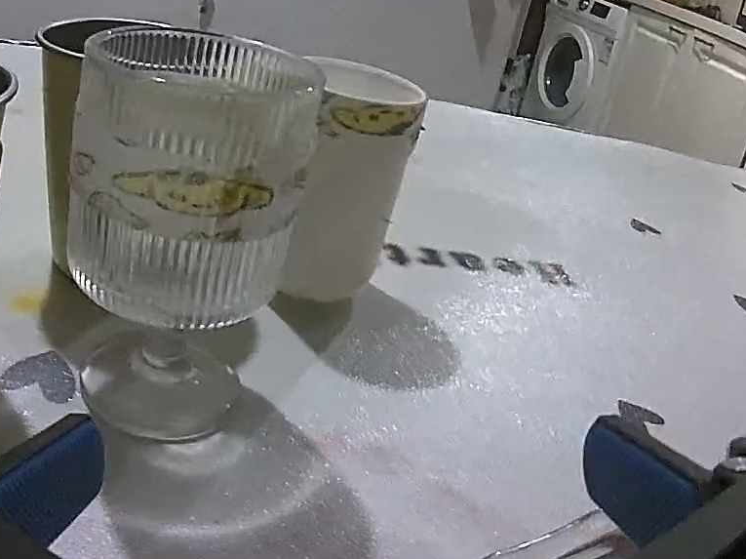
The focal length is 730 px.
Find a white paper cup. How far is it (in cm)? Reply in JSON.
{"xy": [370, 127], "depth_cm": 28.0}
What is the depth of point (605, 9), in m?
2.731
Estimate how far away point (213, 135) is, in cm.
17.9
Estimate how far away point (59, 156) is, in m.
0.267
